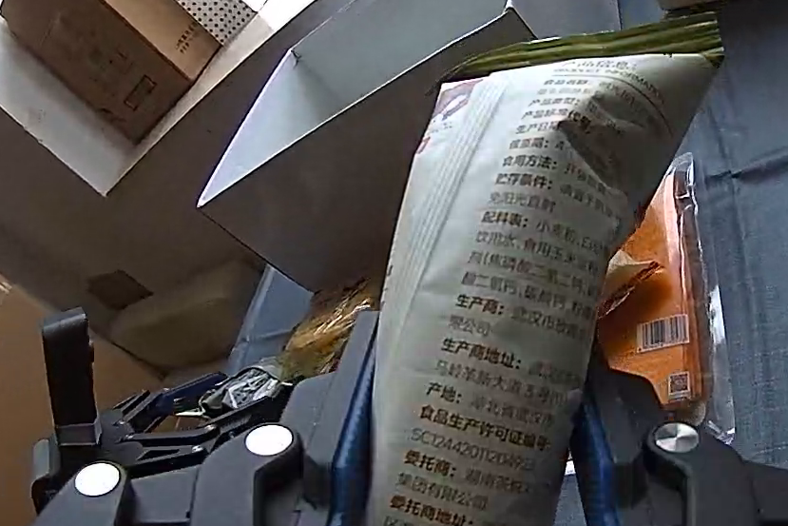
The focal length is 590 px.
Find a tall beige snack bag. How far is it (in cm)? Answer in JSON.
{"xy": [537, 162], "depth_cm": 9.6}
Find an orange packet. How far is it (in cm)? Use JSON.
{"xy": [654, 334], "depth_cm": 22.8}
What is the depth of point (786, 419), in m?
0.178
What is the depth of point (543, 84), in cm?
10.3
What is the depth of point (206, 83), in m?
0.779
